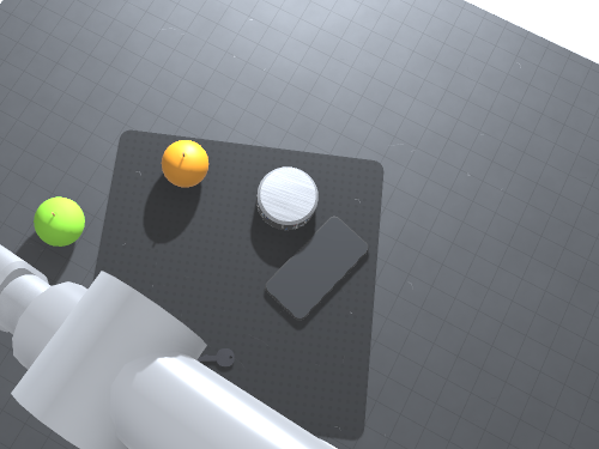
Tell me if the point at (61, 128) is nearer to the camera than 200 centimetres. yes
Determine whether the can at (286, 198) is positioned at a distance of less than 80 centimetres from the camera. no
What's the depth to the phone at (316, 268)? Measure in centimetres. About 98.6 centimetres from the camera.
How far from the camera would you say the point at (89, 400) is? Measure in centimetres. Maybe 47.7 centimetres.
Straight-line distance, the can at (286, 198) to the phone at (316, 268)? Measure in centimetres. Around 10.6 centimetres, point to point.
